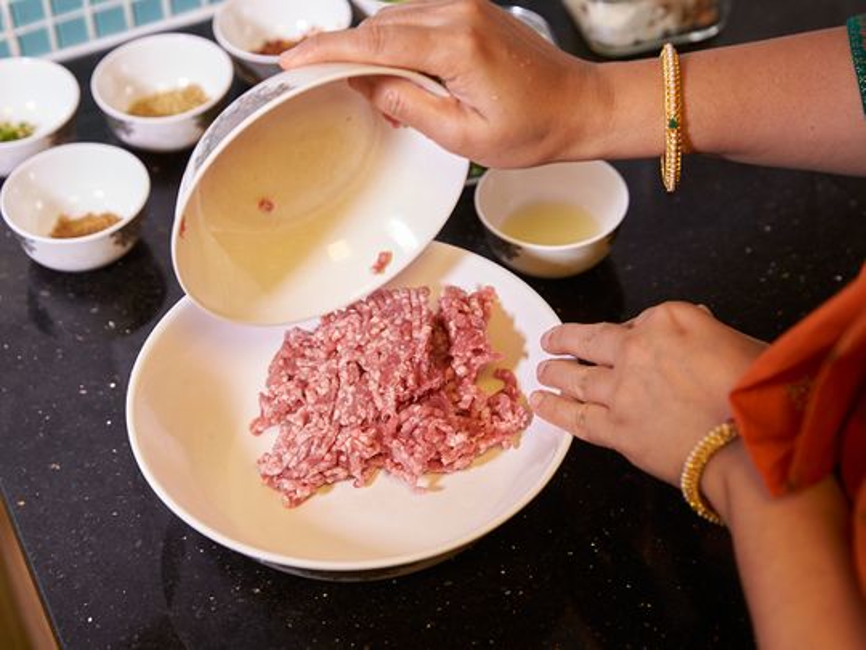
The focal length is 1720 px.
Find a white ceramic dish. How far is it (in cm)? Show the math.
Location: (339, 519)
Endpoints: (133, 445), (570, 442)
Size in the image = √((570 - 133)² + (445 - 442)²) = 437 px
Actual size ≈ 22.4 cm
Distance = focal length × actual size / size in the image = 1720 × 22.4 / 437 = 88.2 cm
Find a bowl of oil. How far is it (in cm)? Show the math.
Location: (552, 215)
Endpoints: (481, 222), (627, 207)
Size in the image = √((627 - 481)² + (222 - 207)²) = 147 px
Actual size ≈ 8.8 cm
Distance = focal length × actual size / size in the image = 1720 × 8.8 / 147 = 103.0 cm
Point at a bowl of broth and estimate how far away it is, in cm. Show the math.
Location: (307, 199)
Endpoints: (178, 273), (441, 90)
Size in the image = √((441 - 178)² + (273 - 90)²) = 320 px
Actual size ≈ 17.1 cm
Distance = focal length × actual size / size in the image = 1720 × 17.1 / 320 = 91.9 cm
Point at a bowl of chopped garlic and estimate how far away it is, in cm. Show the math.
Location: (162, 90)
Endpoints: (100, 106), (231, 71)
Size in the image = √((231 - 100)² + (106 - 71)²) = 136 px
Actual size ≈ 8.8 cm
Distance = focal length × actual size / size in the image = 1720 × 8.8 / 136 = 111.3 cm
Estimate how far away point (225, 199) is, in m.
0.90
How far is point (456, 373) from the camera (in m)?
0.91
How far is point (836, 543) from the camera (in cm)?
72.4
